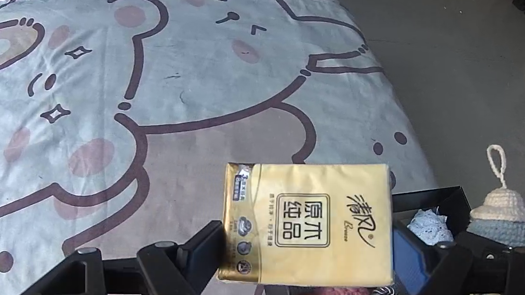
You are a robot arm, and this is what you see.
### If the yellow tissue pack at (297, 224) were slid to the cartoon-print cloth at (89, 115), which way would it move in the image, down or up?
up

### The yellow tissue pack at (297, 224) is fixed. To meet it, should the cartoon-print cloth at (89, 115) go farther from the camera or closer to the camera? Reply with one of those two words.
closer

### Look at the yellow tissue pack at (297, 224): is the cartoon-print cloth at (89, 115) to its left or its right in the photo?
left

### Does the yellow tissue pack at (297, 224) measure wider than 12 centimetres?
nope

